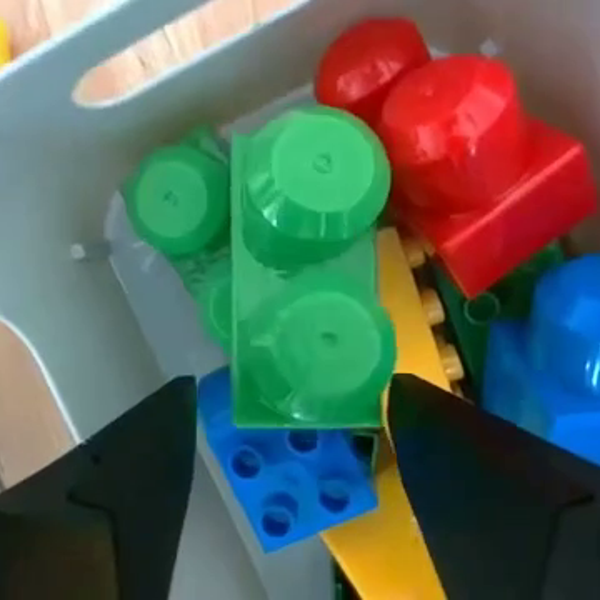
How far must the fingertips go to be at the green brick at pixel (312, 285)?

26 mm.

